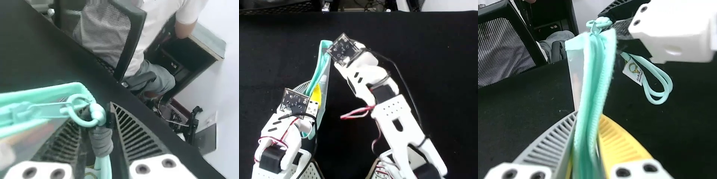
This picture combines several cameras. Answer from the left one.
Please report the distance between the lens and the surface at 124,159. That's 3.4 inches.
Answer this for the image: the surface at 10,59 closer to the camera than the surface at 119,133? Yes or no? no
Please report the distance between the lens and the surface at 238,64. Maybe 45.2 inches.
Is the surface at 85,142 nearer to the point the photo was taken from than the surface at 224,98? Yes or no? yes
Distance between the surface at 215,171 and the surface at 224,98 please Somewhere around 39.1 inches.
